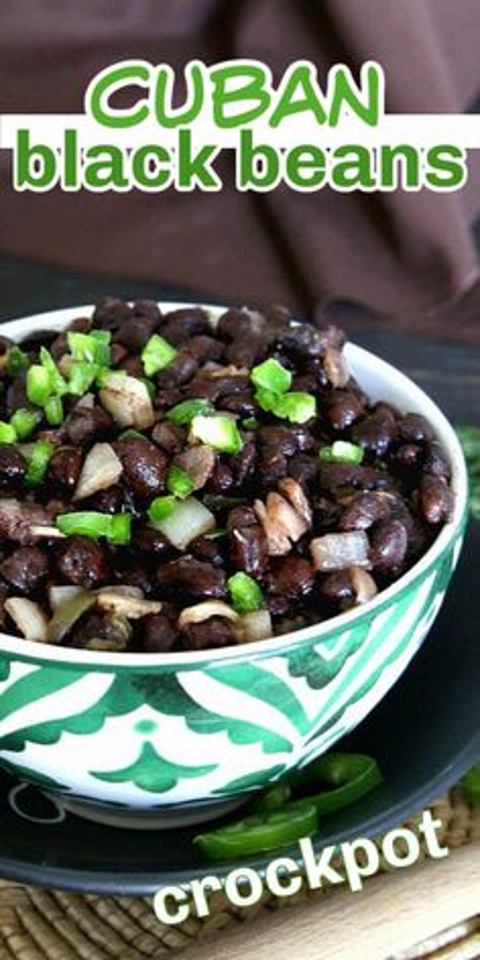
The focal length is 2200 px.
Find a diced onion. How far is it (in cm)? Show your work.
Position in the image: (127, 605)
Endpoints: (98, 601), (159, 611)
Apparent size = sqrt((159 - 98)^2 + (611 - 601)^2) = 62 px
Physical size: about 1.4 cm
Distance from the camera = focal length * physical size / apparent size = 2200 * 1.4 / 62 = 49.7 cm
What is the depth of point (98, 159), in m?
0.63
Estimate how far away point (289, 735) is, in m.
0.52
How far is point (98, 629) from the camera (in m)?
0.49
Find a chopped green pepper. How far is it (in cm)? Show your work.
Position in the image: (259, 832)
Endpoints: (200, 849), (316, 816)
Apparent size = sqrt((316 - 200)^2 + (849 - 816)^2) = 121 px
Physical size: about 2.8 cm
Distance from the camera = focal length * physical size / apparent size = 2200 * 2.8 / 121 = 50.9 cm
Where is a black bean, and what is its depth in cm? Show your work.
Position in the image: (192, 580)
Endpoints: (157, 574), (224, 584)
Apparent size = sqrt((224 - 157)^2 + (584 - 574)^2) = 68 px
Physical size: about 1.5 cm
Distance from the camera = focal length * physical size / apparent size = 2200 * 1.5 / 68 = 48.5 cm
